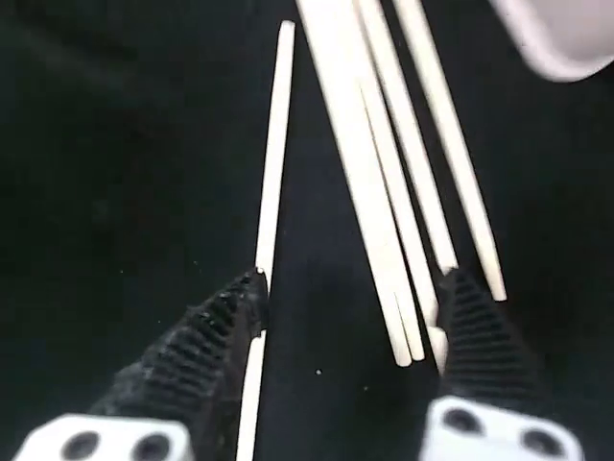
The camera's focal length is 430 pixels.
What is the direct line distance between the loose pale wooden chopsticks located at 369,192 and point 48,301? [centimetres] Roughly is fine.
12 cm
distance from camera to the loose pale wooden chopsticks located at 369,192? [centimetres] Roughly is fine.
16 cm
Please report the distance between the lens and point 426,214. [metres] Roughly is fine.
0.16 m
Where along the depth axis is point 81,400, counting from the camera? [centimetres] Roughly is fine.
16 cm
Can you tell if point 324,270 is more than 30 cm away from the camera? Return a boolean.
false
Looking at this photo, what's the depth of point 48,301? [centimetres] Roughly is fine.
15 cm
